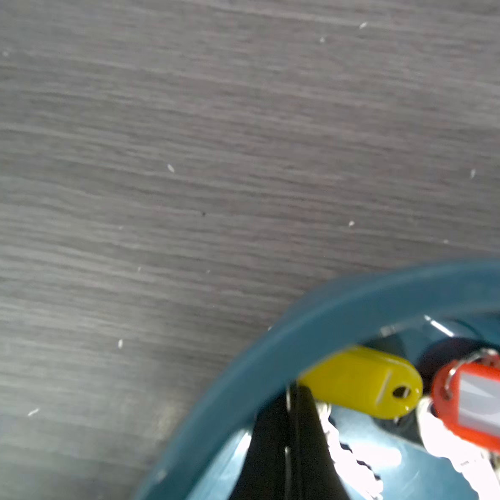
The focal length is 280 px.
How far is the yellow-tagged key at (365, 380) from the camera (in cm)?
8.5
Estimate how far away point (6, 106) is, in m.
0.099
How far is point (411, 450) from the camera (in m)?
0.096
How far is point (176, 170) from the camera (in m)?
0.099
